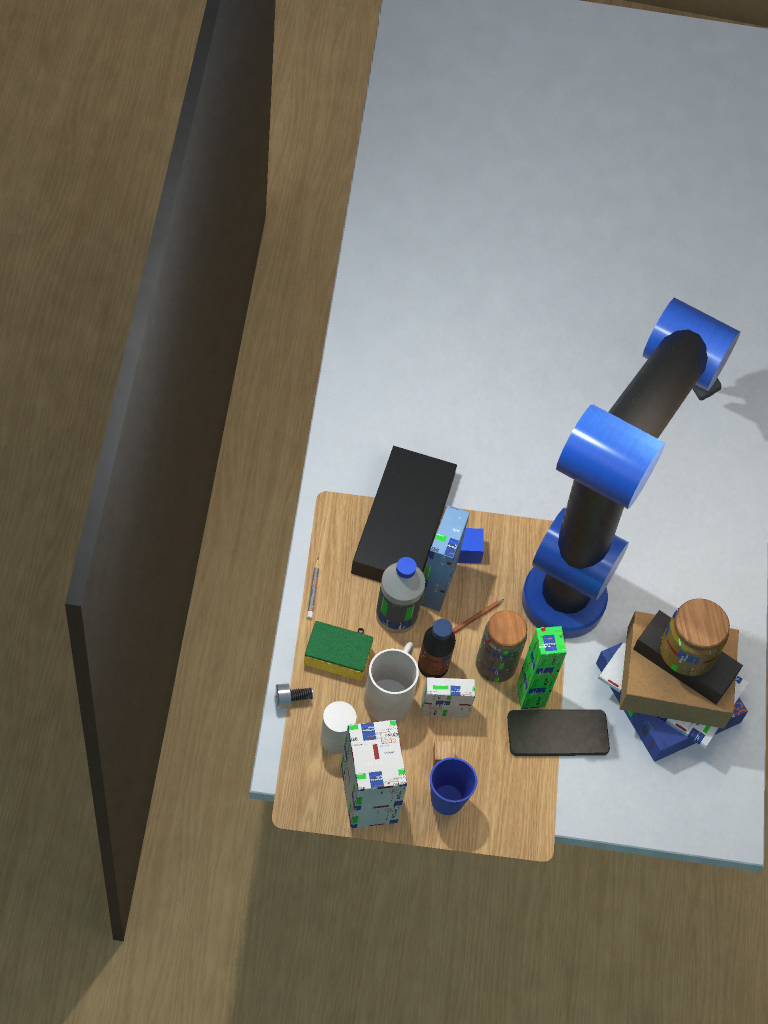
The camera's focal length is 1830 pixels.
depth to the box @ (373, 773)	2.60 metres
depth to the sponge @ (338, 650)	2.82 metres
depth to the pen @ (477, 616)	2.91 metres
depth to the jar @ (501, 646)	2.75 metres
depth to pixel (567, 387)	3.16 metres
